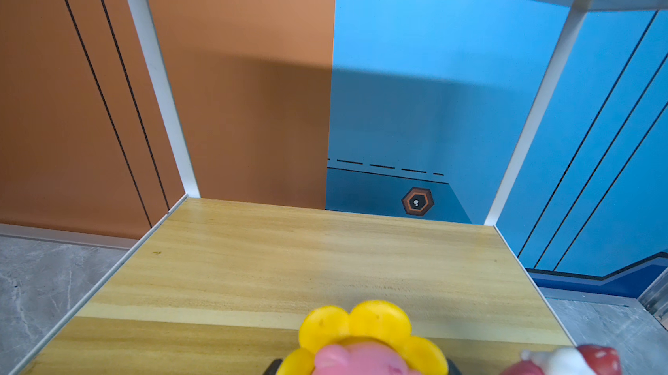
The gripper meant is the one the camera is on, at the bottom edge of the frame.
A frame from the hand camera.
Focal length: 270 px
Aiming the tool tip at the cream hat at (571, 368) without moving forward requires 0.070 meters to the right and 0.008 meters up.
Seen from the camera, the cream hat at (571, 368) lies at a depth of 0.087 meters.
